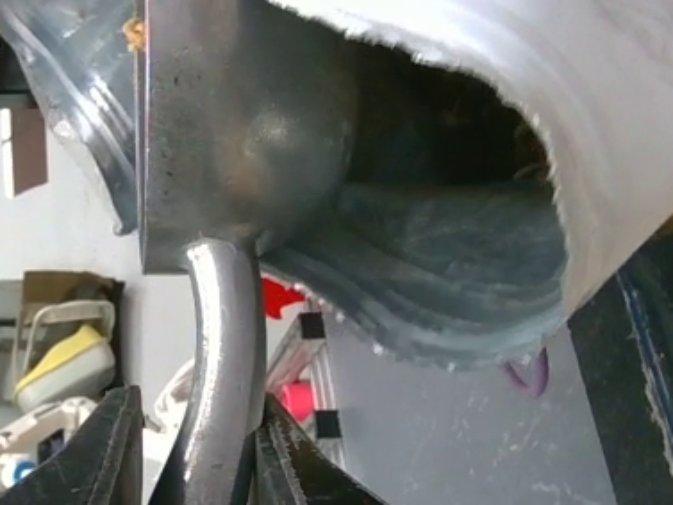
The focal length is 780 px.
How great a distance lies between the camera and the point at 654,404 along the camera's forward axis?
14.60 inches

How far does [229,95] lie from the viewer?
0.12 meters

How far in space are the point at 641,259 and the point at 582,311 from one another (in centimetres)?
4.6

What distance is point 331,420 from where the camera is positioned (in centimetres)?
78.6

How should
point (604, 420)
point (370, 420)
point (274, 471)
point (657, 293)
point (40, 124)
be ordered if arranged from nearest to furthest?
point (274, 471)
point (657, 293)
point (604, 420)
point (370, 420)
point (40, 124)

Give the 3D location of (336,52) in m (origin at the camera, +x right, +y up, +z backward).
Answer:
(-0.001, 0.033, -0.131)

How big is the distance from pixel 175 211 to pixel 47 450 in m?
0.98

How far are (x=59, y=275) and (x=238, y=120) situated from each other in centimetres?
254.1

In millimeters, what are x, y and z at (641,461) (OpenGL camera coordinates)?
(138, -97, -378)

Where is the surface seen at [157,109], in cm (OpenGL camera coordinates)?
(-2.8, 2.2, -11.9)

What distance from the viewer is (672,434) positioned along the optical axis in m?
0.36

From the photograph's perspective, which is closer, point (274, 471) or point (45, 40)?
point (274, 471)

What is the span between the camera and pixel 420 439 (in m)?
0.61

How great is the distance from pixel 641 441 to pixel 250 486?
1.009 feet

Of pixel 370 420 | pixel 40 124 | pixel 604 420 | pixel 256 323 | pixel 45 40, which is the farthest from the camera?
pixel 40 124

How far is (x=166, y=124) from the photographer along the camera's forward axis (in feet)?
0.39

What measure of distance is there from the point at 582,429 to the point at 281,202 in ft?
1.09

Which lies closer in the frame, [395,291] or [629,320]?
[395,291]

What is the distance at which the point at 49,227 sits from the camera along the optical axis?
2.56 meters

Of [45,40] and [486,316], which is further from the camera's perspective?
[45,40]

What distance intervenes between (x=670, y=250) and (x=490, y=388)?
0.17 metres

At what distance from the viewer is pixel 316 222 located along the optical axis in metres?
0.14

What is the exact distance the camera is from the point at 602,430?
0.40m
